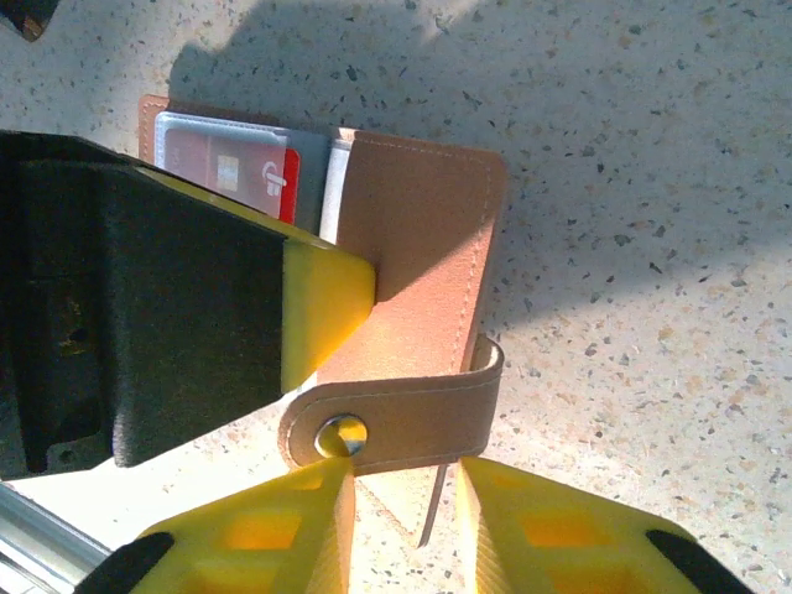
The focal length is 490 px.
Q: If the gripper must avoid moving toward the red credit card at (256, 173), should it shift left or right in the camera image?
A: right
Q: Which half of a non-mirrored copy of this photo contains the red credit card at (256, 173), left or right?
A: left
